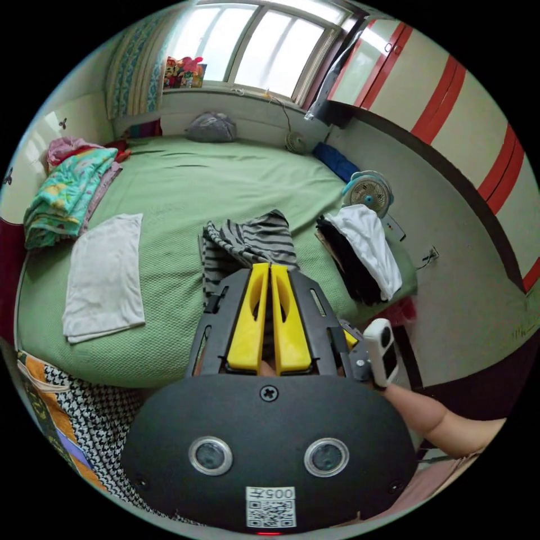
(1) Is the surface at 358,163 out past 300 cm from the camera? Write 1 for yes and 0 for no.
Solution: 0
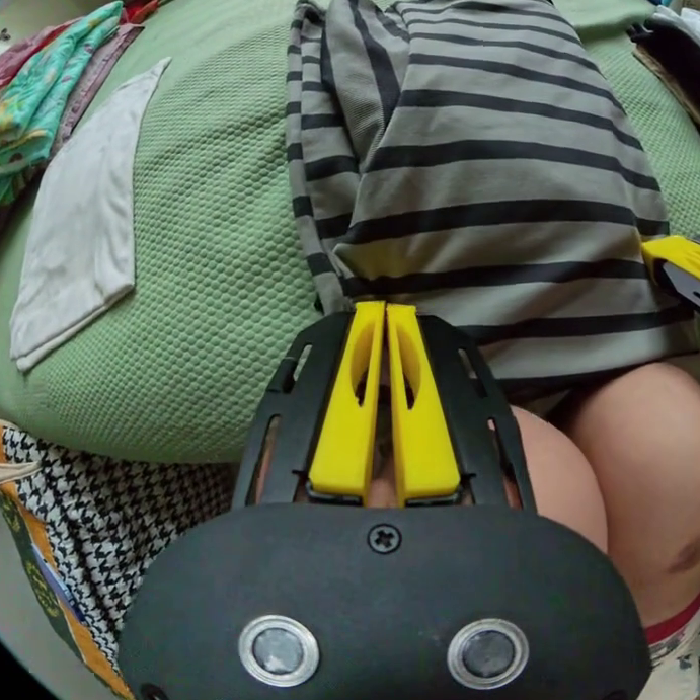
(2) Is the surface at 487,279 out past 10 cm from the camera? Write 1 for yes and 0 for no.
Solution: 1
